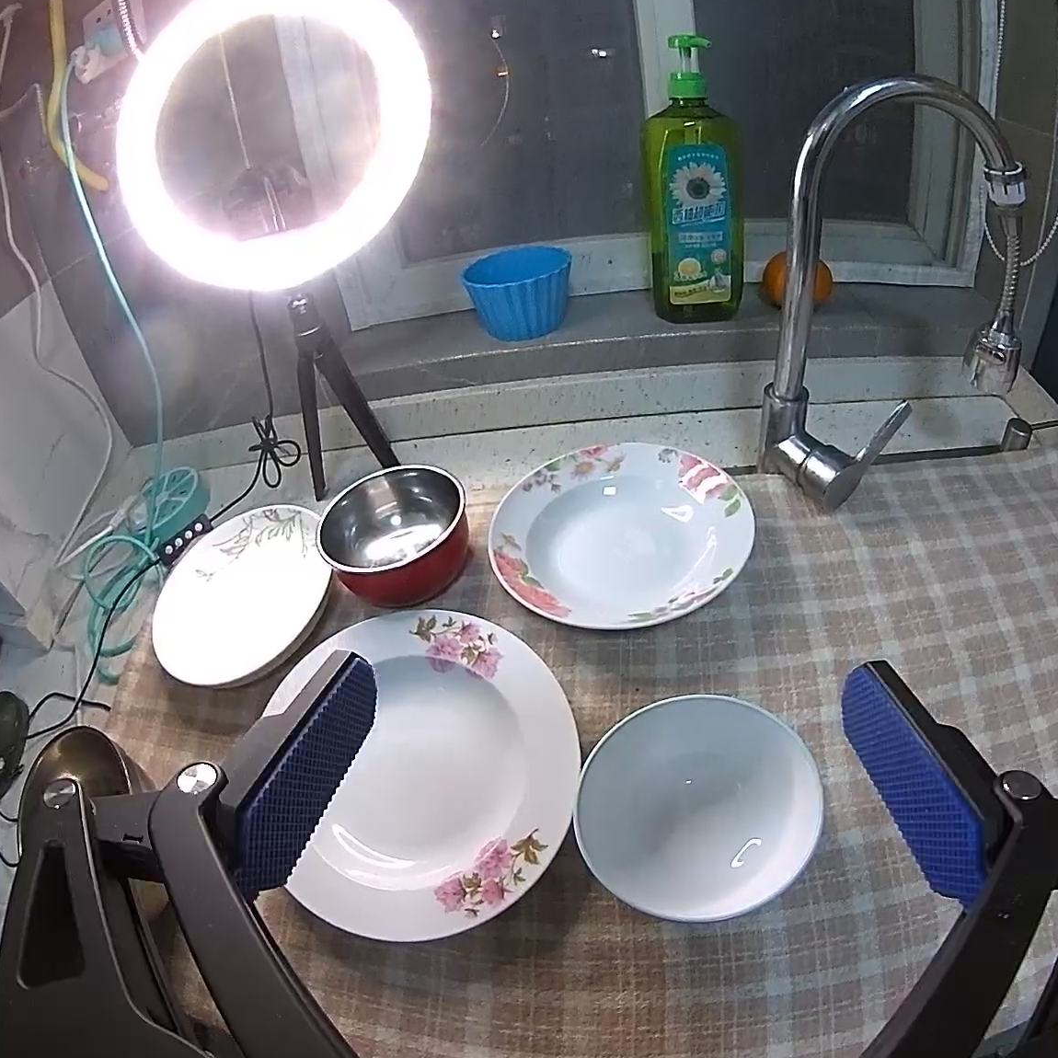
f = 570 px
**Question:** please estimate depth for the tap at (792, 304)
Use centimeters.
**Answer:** 35.9

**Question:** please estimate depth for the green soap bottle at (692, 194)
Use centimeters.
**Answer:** 44.9

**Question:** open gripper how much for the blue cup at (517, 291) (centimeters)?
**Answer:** 9.9

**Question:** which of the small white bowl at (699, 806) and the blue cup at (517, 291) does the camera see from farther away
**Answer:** blue cup

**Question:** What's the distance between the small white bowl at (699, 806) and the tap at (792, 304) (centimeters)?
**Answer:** 31.7

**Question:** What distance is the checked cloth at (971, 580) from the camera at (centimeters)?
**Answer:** 34.9

